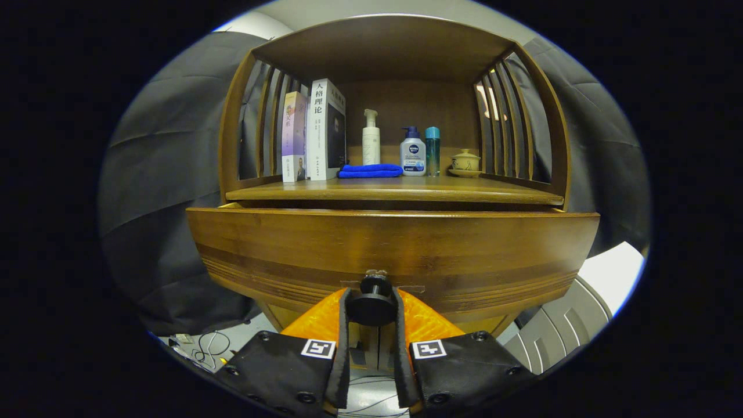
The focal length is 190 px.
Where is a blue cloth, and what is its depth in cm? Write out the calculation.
Position in the image: (378, 170)
Edge pixels: (339, 171), (402, 170)
Apparent size = sqrt((402 - 339)**2 + (171 - 170)**2) = 63 px
Physical size ~ 13.4 cm
Distance = focal length * physical size / apparent size = 190 * 13.4 / 63 = 40.4 cm
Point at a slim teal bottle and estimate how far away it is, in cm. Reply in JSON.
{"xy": [432, 132], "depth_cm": 39.8}
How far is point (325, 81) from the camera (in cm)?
29.5
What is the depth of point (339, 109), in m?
0.40
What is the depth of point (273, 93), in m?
0.31
